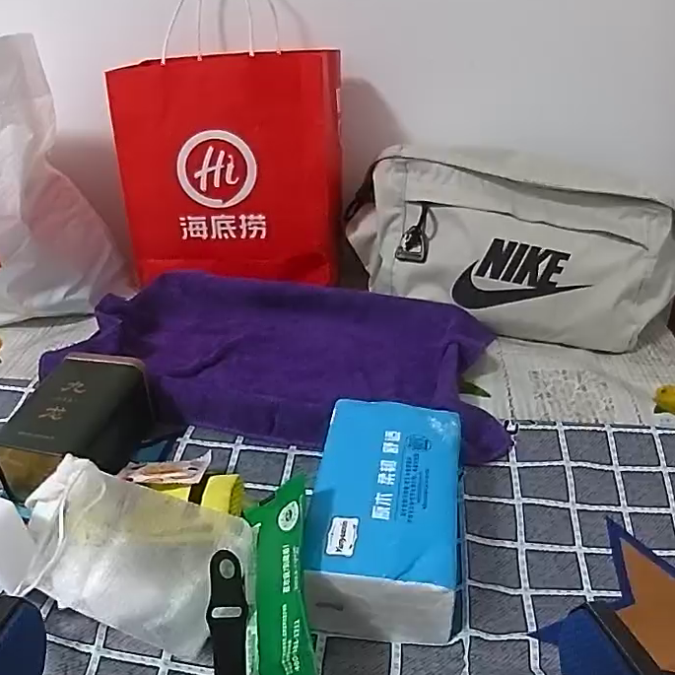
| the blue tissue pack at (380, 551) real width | 85 millimeters. |
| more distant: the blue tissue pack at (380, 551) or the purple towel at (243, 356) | The purple towel. |
